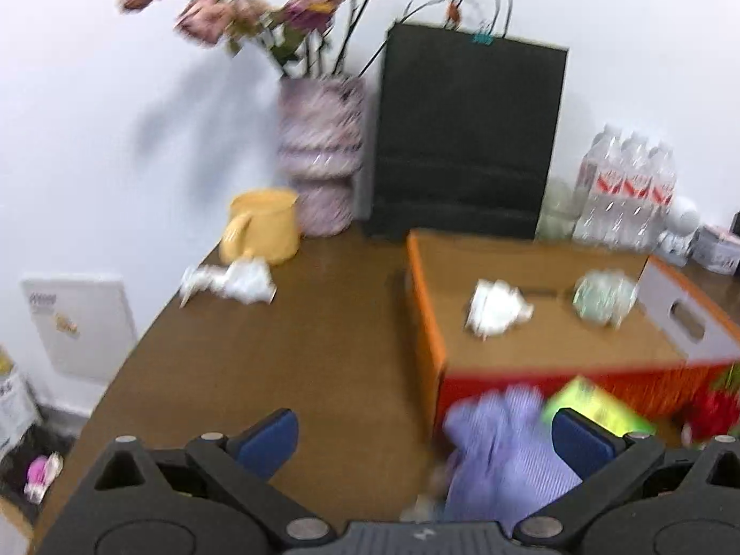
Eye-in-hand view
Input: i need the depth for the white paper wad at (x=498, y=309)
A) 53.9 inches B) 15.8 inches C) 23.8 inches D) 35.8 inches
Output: B) 15.8 inches
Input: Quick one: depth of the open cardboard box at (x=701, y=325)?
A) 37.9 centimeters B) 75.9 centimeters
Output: A) 37.9 centimeters
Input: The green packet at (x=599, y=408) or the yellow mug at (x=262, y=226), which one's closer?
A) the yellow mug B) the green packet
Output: B) the green packet
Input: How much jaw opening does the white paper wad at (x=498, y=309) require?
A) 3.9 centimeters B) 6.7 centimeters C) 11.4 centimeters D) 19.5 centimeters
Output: B) 6.7 centimeters
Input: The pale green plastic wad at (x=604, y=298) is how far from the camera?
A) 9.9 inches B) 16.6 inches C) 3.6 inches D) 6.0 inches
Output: B) 16.6 inches
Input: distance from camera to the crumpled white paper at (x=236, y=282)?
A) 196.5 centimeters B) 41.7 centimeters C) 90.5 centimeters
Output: B) 41.7 centimeters
